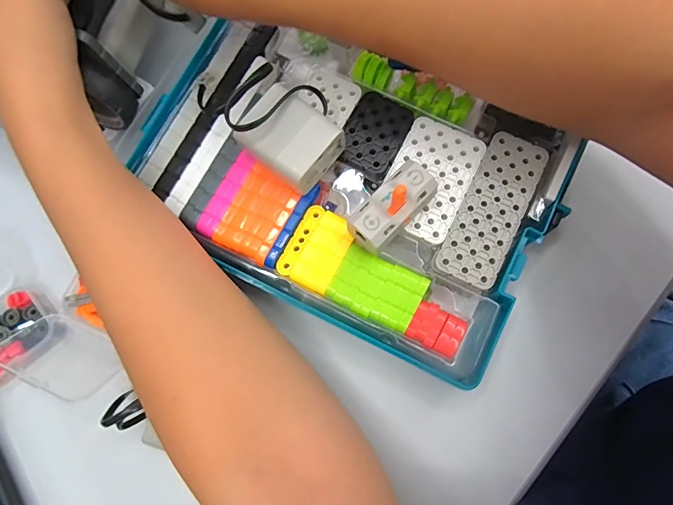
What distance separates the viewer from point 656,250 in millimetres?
268

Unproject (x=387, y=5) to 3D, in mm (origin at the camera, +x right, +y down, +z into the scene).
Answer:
(27, -124, 212)

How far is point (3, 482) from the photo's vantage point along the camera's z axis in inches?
10.44

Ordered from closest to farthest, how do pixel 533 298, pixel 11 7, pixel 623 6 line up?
pixel 623 6
pixel 11 7
pixel 533 298

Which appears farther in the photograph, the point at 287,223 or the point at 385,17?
the point at 287,223

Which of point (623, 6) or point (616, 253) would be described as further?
point (616, 253)

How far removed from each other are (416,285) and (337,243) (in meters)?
0.055

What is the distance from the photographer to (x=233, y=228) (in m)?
0.263

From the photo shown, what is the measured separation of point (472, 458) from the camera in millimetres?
252

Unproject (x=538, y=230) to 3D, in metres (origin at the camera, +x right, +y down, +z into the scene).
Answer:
(0.126, -0.014, 0.244)

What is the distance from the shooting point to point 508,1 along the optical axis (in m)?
0.190

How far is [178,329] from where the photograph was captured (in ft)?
0.697

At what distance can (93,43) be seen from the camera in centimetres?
25.0

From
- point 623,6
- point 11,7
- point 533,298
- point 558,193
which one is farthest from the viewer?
point 533,298

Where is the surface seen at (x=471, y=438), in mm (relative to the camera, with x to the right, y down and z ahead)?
(91, 125, 257)

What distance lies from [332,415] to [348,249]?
0.325ft

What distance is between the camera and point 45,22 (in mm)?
221

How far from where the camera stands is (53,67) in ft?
0.716

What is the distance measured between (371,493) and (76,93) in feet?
0.841

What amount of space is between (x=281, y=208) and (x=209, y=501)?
16.7 cm

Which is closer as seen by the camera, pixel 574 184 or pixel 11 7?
pixel 11 7

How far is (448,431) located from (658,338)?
0.850ft

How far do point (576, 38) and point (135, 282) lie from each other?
24.1 centimetres
